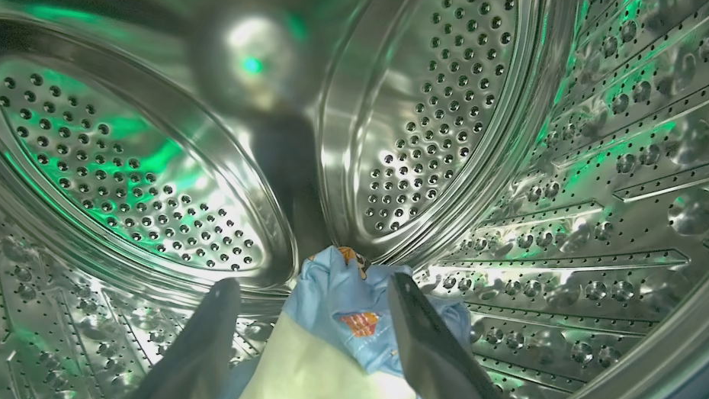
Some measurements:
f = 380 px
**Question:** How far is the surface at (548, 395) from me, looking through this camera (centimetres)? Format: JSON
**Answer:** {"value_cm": 25.3}

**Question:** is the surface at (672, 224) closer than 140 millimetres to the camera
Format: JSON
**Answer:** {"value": false}

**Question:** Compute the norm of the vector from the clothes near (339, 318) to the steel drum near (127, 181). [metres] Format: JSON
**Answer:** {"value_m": 0.291}

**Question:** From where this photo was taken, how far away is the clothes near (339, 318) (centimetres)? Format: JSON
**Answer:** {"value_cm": 17.6}

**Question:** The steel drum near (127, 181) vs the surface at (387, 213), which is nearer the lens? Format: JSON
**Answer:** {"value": "steel drum near (127, 181)"}

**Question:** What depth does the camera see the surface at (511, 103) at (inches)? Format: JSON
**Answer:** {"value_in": 15.1}

